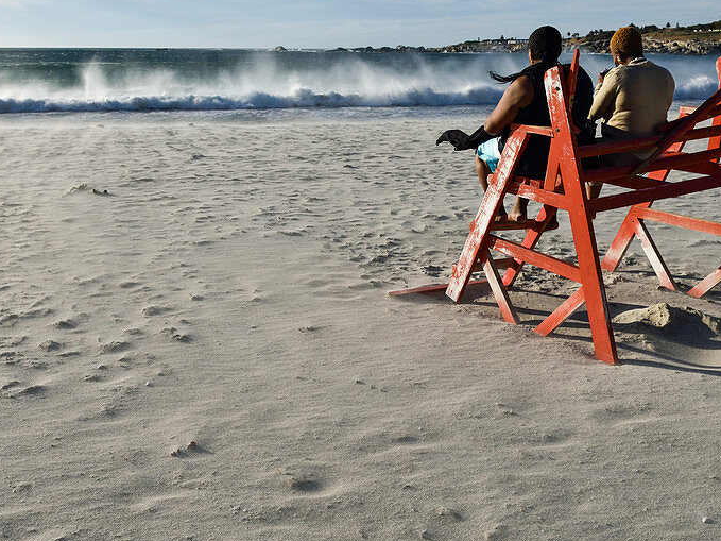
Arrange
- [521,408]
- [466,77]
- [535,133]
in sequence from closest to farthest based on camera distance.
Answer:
[521,408] < [535,133] < [466,77]

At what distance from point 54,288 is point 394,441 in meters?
2.77

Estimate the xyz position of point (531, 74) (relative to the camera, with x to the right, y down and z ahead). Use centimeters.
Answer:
(90, -104, 397)

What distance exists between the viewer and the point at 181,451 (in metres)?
2.77

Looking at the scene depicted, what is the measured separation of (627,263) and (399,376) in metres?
2.64

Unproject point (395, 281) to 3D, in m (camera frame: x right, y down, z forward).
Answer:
(0.23, 0.07, 4.94)

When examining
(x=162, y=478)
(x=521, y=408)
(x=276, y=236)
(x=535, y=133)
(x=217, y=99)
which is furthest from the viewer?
(x=217, y=99)

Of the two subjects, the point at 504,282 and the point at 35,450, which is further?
the point at 504,282

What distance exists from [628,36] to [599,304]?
1.60m

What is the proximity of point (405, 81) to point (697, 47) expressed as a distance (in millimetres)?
43874

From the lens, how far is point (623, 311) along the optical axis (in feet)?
14.3

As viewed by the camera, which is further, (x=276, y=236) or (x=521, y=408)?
(x=276, y=236)

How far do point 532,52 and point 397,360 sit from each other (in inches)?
74.0

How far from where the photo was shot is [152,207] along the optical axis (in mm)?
6887

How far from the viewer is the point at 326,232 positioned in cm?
614

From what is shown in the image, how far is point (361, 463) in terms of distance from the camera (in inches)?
107

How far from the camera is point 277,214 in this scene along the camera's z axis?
6752mm

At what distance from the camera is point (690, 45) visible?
6195 centimetres

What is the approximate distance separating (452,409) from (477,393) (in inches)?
8.2

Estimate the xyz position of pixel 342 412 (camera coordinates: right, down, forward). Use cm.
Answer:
(-8, 61, 310)

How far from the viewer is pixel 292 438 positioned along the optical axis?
289 centimetres

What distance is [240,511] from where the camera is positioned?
241cm

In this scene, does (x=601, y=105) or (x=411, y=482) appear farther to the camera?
(x=601, y=105)
